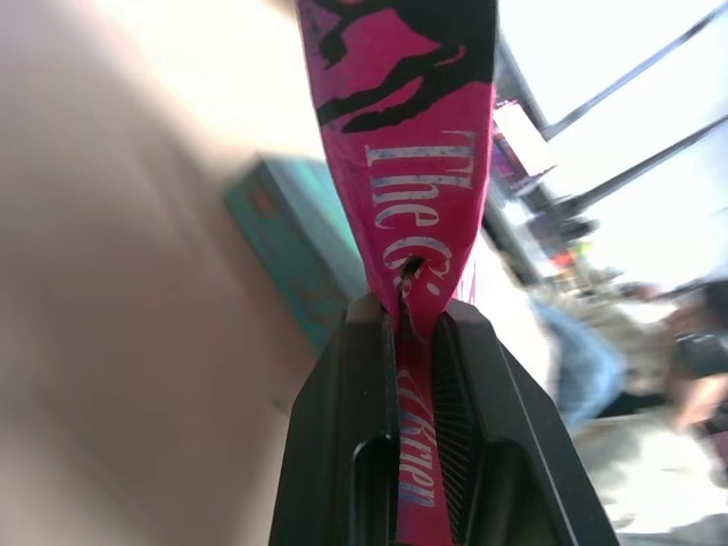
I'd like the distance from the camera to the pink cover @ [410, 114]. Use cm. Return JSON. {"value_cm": 6.2}
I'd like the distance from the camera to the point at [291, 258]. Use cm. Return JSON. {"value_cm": 23.1}
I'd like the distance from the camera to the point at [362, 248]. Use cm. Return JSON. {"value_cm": 7.8}
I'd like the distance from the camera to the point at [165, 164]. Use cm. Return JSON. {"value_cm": 21.4}
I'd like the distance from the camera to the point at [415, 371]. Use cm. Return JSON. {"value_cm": 8.3}
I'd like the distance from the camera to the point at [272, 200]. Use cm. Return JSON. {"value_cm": 23.1}
